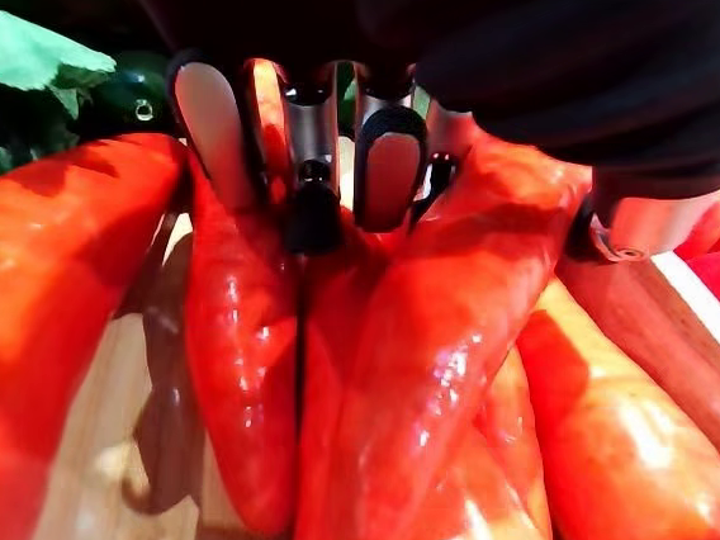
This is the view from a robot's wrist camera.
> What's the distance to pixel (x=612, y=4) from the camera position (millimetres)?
In this image, the depth of pixel (x=612, y=4) is roughly 42 millimetres.
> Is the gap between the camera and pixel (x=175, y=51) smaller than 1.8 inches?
no
